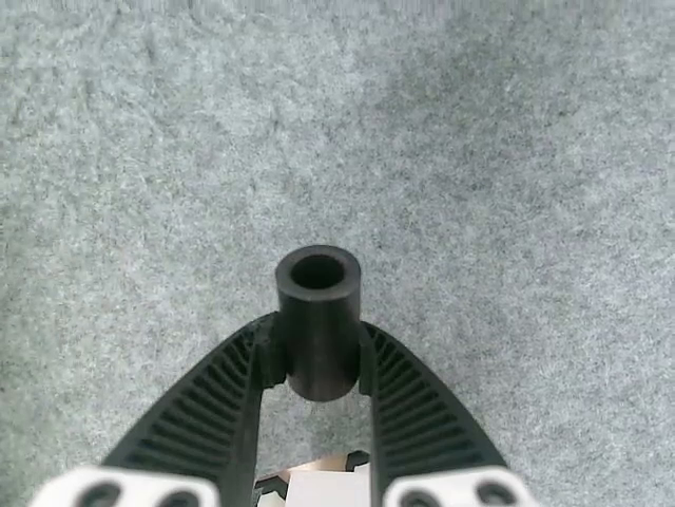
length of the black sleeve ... 0.044m
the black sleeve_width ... 0.020m
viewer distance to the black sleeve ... 0.113m
